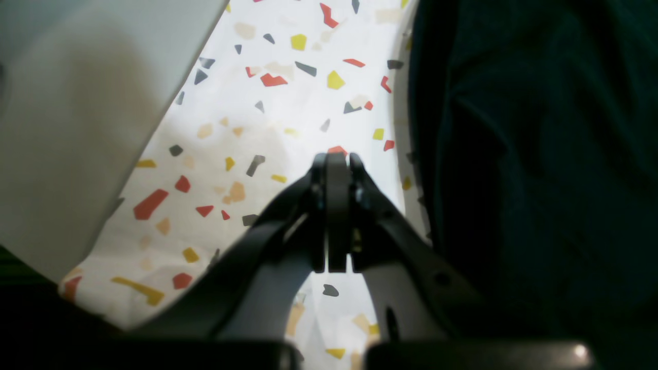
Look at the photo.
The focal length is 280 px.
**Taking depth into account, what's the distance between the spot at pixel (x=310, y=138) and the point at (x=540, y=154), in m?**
0.141 m

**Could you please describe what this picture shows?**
A dark gripper is seen from above a white surface or sheet with a colourful terrazzo-style pattern, with dark green fabric on the right and a plain pale grey area at the upper left.

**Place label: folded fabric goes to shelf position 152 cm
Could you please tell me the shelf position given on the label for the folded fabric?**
The label gives the shelf position as 152 cm.

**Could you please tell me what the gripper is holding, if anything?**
The gripper does not appear to be holding anything.

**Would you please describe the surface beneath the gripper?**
It is a white surface with scattered red, yellow, peach and grey chips in a terrazzo-style pattern.

